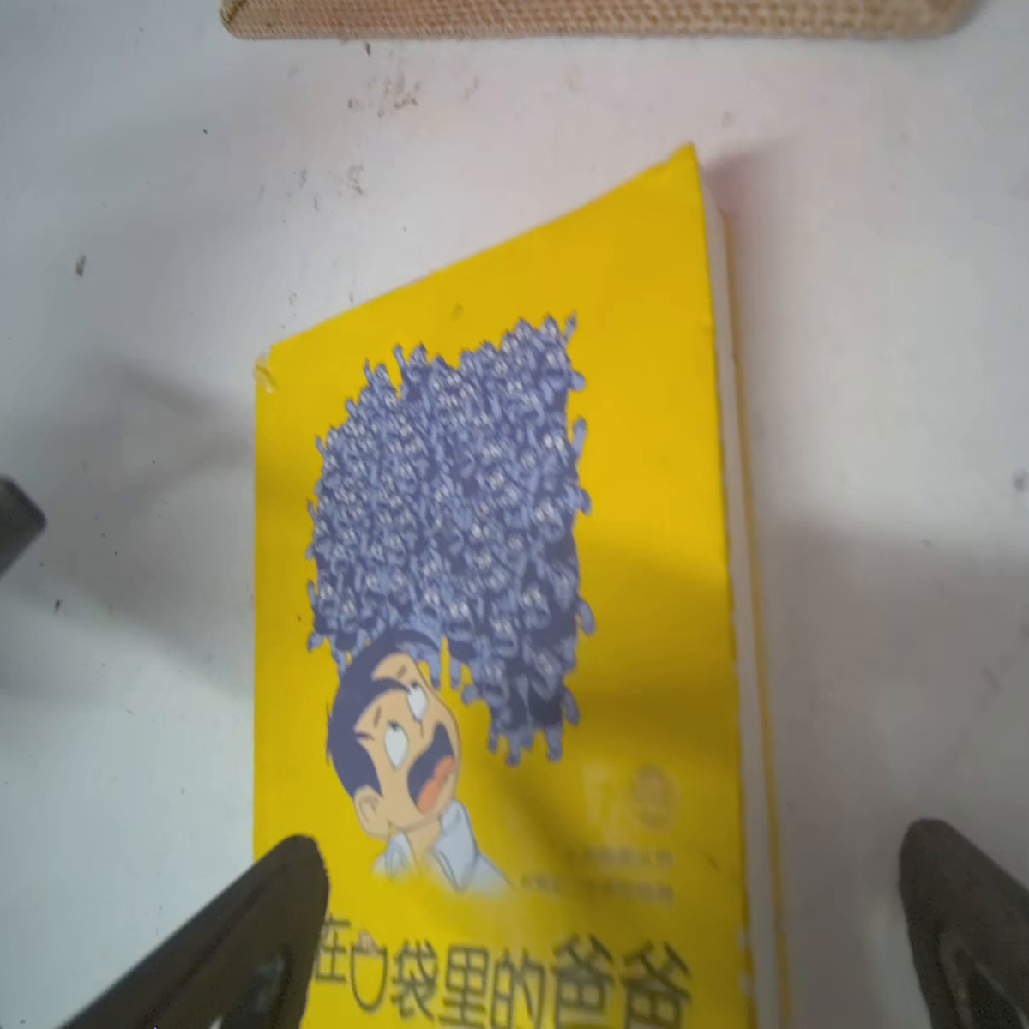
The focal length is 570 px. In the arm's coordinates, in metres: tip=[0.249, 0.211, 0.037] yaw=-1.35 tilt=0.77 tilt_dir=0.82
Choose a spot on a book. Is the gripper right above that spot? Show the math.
Book: pixel (507, 616)
Where the gripper would land: (592, 841)
Offset right in the image ≈ -0.019 m
Offset up in the image ≈ 0.037 m
Image right, in the arm's axes = (cos(yaw), sin(yaw)) = (cos(-1.35), sin(-1.35)) = (0.219, -0.976)
Image up, in the arm's axes = (-sin(yaw), cos(yaw)) = (0.976, 0.219)
Move = offset right × image right + offset up × image up = -0.019 × (0.219, -0.976) + 0.037 × (0.976, 0.219) = (0.032, 0.027) m
Target = tip + move = (0.249, 0.211) + (0.032, 0.027) = (0.281, 0.238) m
Distance to move = √(0.032² + 0.027²) = 0.042 m
Lined up (within 0.02 m)? 0.042 ≥ 0.02, so no
